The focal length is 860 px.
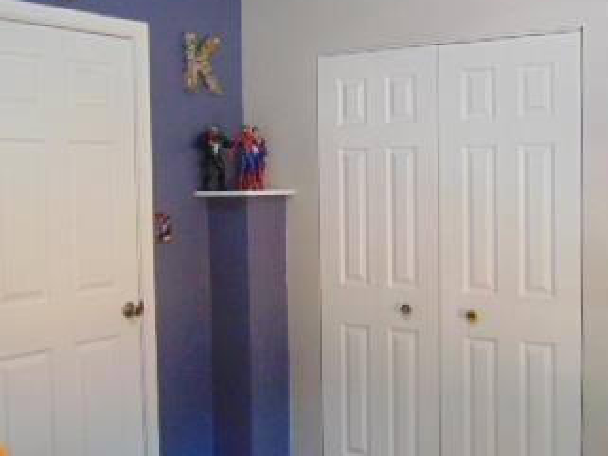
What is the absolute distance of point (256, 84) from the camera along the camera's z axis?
3.93 metres

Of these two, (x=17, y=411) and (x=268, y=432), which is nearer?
(x=17, y=411)

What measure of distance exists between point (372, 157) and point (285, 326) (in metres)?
0.91

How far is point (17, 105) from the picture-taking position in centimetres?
304

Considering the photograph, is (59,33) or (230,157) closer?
(59,33)

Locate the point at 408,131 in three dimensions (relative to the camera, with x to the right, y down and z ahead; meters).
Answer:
(0.43, -0.40, 3.51)

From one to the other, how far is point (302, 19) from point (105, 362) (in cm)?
169

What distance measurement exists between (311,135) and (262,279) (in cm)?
67

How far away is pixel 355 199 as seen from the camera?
3.68 metres

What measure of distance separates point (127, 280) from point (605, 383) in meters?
1.88

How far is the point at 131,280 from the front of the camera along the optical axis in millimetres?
3487

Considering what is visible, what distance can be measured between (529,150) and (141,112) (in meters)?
1.54

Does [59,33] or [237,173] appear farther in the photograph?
[237,173]

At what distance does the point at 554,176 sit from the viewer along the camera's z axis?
3187 mm

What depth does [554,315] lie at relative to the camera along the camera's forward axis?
10.6 feet

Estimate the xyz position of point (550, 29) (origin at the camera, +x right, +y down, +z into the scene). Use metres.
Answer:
(0.91, -0.74, 3.15)

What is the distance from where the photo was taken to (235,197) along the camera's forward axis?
374 centimetres

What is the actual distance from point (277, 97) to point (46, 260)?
51.1 inches

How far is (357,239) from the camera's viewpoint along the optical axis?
370cm

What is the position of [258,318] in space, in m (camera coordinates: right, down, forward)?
(-0.20, 0.40, 3.80)

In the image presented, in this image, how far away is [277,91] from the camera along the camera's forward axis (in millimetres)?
3868
